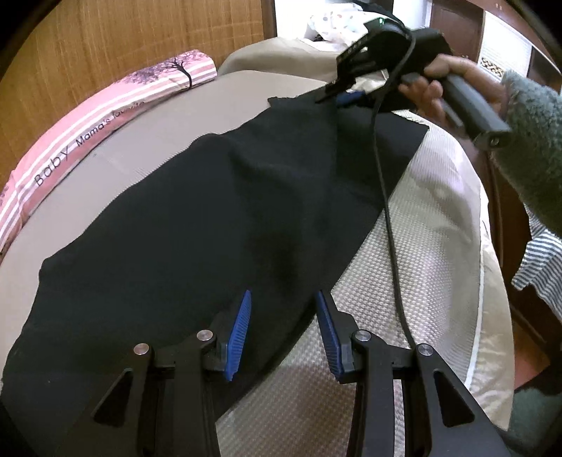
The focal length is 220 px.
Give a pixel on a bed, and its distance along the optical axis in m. (422, 281), 0.134 meters
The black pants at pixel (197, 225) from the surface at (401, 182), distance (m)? Approx. 0.200 meters.
